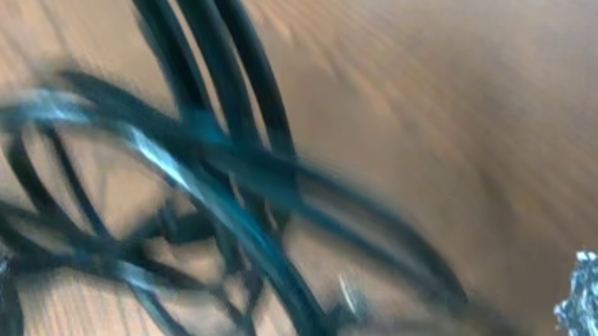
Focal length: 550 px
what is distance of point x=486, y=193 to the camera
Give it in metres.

Its depth is about 0.398 metres.

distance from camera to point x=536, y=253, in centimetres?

The camera is 36.4 centimetres from point x=536, y=253.

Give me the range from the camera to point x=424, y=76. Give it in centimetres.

About 48.0 centimetres.

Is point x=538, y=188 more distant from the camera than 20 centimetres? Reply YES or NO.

YES.

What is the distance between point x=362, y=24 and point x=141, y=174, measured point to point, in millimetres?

It's about 263 millimetres.

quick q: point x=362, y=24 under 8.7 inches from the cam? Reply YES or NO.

NO.

